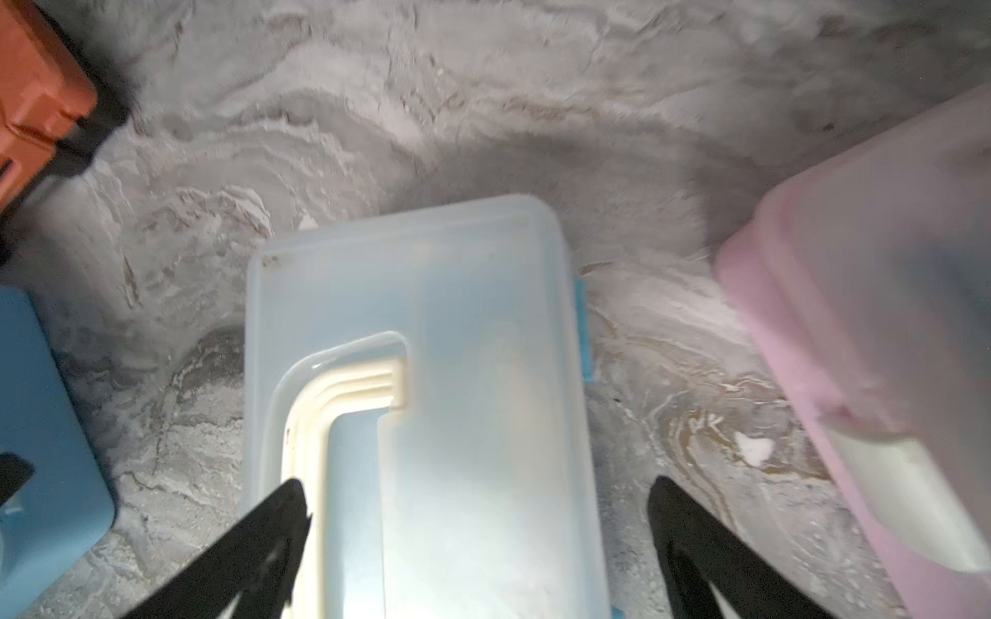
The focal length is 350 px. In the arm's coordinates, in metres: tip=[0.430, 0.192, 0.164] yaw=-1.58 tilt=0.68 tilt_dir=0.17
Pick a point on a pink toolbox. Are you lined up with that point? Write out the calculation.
Pink toolbox: at (885, 321)
Where the gripper would land if it went straight down: (515, 428)
Offset right in the picture ≈ 0.158 m
Offset up in the picture ≈ 0.054 m
Picture right, in the arm's axes = (cos(yaw), sin(yaw)) = (cos(-1.58), sin(-1.58)) = (-0.009, -1.000)
Picture up, in the arm's axes = (-sin(yaw), cos(yaw)) = (1.000, -0.009)
Move = offset right × picture right + offset up × picture up = 0.158 × (-0.009, -1.000) + 0.054 × (1.000, -0.009) = (0.053, -0.158) m
Goal = tip + move = (0.430, 0.192) + (0.053, -0.158) = (0.483, 0.034) m
Distance to move = √(0.053² + (-0.158)²) = 0.167 m
Lined up (within 0.02 m)? 0.167 ≥ 0.02, so no
